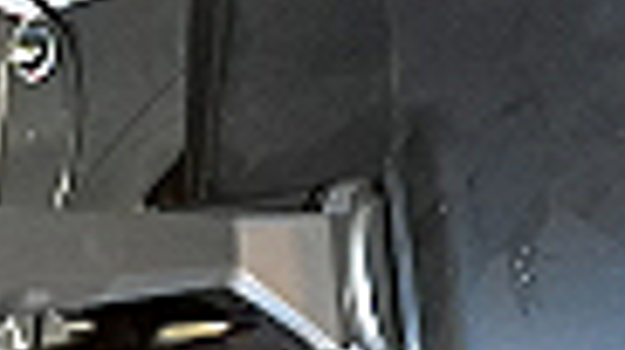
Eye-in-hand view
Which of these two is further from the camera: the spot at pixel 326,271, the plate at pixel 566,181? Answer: plate at pixel 566,181
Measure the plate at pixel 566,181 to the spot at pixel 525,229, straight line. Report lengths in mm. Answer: 42
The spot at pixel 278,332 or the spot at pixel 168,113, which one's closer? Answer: spot at pixel 278,332
